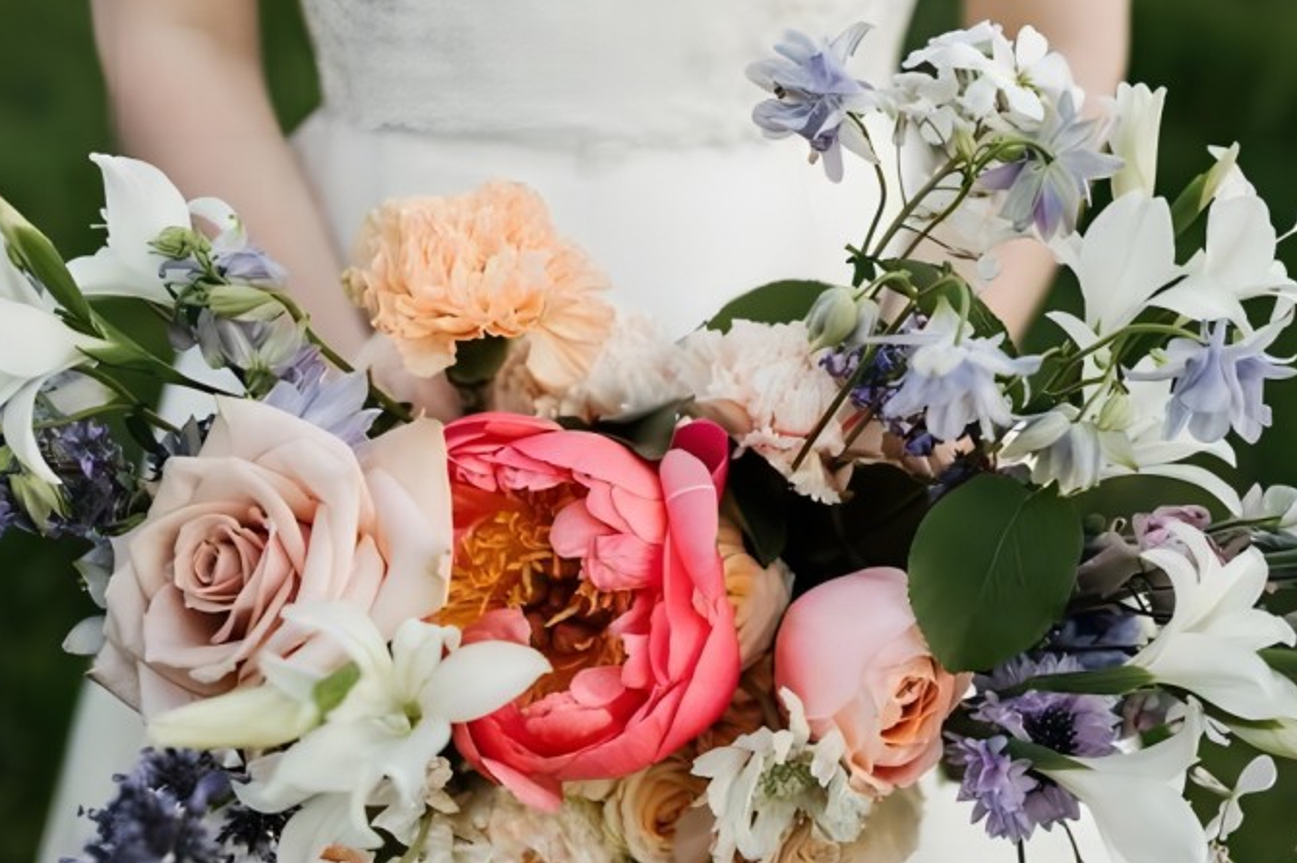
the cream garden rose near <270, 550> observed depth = 0.712 m.
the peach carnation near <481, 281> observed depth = 0.789 m.
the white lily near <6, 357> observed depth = 0.746 m.
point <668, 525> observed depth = 0.742 m.
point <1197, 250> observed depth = 0.772 m.
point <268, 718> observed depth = 0.681 m.
